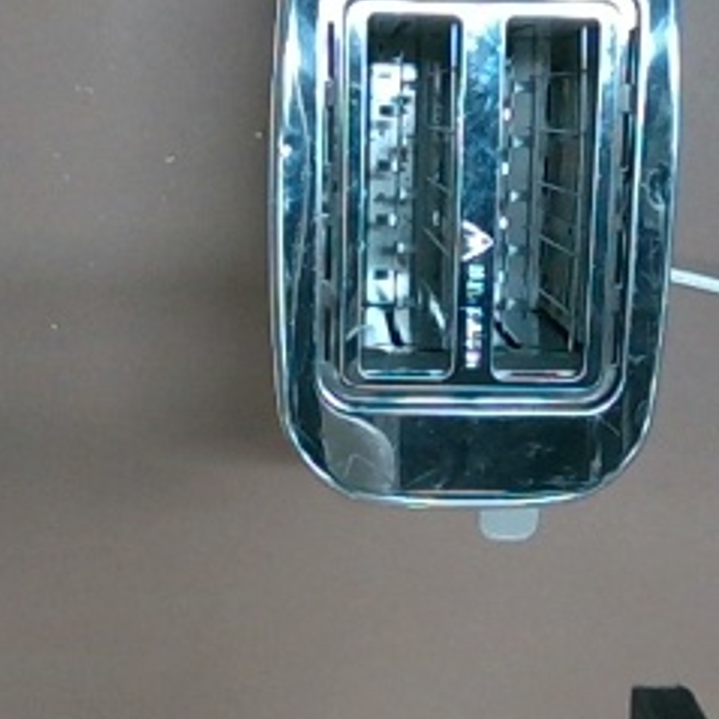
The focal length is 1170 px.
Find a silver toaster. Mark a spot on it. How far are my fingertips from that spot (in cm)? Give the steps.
Where the fingertips would meet: pixel (288, 711), depth ≈ 16.4 cm
Silver toaster: pixel (473, 88), depth ≈ 43.8 cm
Ahead = object depth - fingertip depth = 43.8 - 16.4 = 27.4 cm
Right of the fingertips ≈ 5.2 cm
Down from the fingertips ≈ -13.5 cm
Straight-line distance = √(ahead² + right² + down²) = √(27.4² + 5.2² + (-13.5)²) = 31.0 cm
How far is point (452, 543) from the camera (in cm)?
65.7
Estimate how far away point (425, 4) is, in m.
0.434
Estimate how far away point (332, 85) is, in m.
0.437
